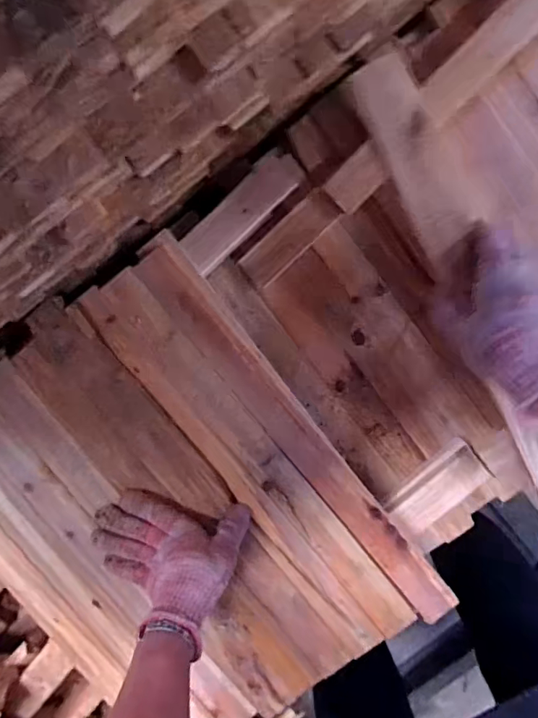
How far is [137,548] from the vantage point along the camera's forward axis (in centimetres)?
51.1

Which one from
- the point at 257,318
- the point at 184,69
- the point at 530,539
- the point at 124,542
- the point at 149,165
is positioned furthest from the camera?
the point at 530,539

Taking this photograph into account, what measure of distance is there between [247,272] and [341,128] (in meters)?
0.193

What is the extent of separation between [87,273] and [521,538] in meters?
0.835

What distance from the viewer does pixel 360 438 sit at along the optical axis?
0.587 metres

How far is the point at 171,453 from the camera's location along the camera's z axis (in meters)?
0.521

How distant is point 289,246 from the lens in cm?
55.7

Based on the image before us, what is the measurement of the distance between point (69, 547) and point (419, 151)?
1.687 feet

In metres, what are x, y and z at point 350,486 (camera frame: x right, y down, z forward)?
(0.086, 0.134, 0.524)

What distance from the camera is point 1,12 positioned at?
0.212m

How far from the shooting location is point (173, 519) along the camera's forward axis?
501mm

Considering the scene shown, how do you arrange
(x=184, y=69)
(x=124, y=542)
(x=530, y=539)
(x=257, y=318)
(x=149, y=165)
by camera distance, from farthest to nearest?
(x=530, y=539), (x=257, y=318), (x=124, y=542), (x=149, y=165), (x=184, y=69)

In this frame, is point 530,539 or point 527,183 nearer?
point 527,183

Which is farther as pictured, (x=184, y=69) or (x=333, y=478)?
(x=333, y=478)

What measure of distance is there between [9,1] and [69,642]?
0.560 meters

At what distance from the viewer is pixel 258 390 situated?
0.521 metres

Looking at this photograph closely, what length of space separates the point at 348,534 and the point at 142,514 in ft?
0.706

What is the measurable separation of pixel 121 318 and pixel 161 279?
0.058 metres

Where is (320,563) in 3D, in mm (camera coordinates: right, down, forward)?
(55, 219, 533)

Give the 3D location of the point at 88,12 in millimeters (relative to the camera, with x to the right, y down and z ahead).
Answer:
(-79, -151, 217)

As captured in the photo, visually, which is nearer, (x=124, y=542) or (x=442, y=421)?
(x=124, y=542)

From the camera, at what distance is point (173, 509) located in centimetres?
51.1

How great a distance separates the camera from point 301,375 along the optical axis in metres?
0.580
